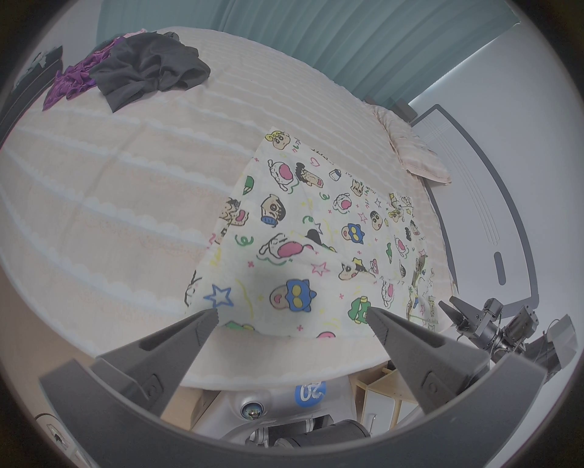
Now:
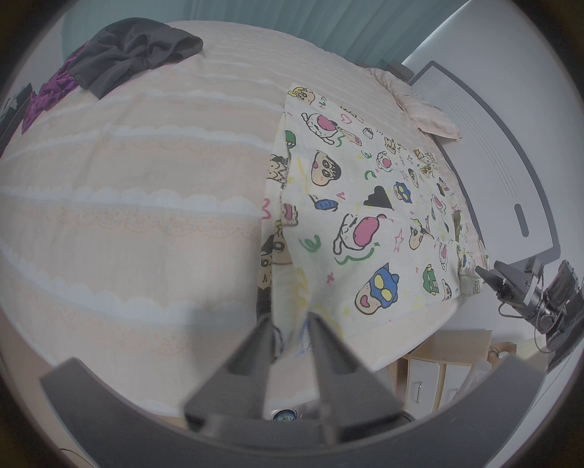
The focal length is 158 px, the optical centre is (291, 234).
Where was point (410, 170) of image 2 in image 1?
[373, 213]
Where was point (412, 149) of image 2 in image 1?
[387, 192]
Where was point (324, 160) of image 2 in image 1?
[272, 204]
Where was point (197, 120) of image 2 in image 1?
[180, 160]
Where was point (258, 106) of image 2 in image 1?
[233, 150]
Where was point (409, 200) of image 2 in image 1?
[359, 241]
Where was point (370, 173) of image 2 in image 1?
[308, 218]
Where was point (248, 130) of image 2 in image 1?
[216, 173]
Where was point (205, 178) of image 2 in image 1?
[175, 211]
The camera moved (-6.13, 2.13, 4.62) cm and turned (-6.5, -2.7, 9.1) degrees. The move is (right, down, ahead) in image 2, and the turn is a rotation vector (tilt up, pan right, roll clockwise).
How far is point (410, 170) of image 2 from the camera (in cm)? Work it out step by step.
In image 1: (373, 213)
Lens distortion: too large to triangulate
Depth ~ 27.3 cm
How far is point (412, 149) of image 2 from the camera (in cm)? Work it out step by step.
In image 1: (387, 192)
Lens distortion: too large to triangulate
Depth ~ 35.0 cm
